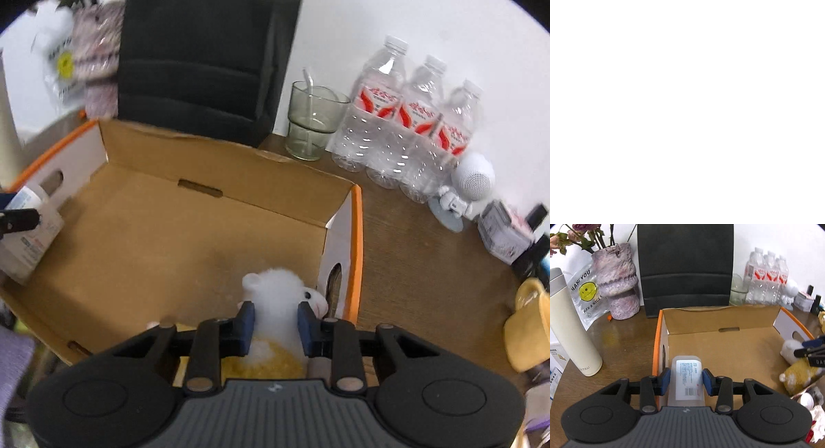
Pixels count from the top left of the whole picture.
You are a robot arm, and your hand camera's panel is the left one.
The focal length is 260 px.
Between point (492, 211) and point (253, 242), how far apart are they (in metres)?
0.45

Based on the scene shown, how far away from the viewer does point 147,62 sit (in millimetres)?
263

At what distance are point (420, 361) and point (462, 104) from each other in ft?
1.25

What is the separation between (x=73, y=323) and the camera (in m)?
0.17

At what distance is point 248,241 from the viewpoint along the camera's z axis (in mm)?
255

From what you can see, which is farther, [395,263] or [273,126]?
[273,126]

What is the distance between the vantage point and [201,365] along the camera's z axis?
64mm

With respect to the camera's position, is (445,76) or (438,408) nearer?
(438,408)

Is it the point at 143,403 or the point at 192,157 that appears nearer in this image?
the point at 143,403

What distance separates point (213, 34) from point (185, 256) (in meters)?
0.27

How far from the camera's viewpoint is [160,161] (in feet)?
0.88

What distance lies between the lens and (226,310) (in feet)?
0.68

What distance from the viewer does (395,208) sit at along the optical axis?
0.35 metres

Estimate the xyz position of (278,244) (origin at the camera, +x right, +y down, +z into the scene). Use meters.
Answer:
(0.003, -0.005, 0.260)

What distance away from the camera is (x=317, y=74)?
326 millimetres

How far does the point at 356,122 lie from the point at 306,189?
166 millimetres

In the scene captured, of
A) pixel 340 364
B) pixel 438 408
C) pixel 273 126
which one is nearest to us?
pixel 438 408

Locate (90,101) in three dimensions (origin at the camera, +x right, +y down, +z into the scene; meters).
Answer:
(-0.347, -0.276, 0.326)

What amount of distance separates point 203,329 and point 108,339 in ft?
0.47

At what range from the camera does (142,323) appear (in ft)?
0.60

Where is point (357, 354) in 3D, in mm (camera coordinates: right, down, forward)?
(25, 32, 71)

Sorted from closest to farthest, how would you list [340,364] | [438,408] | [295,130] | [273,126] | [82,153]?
[438,408] → [340,364] → [82,153] → [295,130] → [273,126]

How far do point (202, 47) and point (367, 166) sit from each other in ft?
1.02
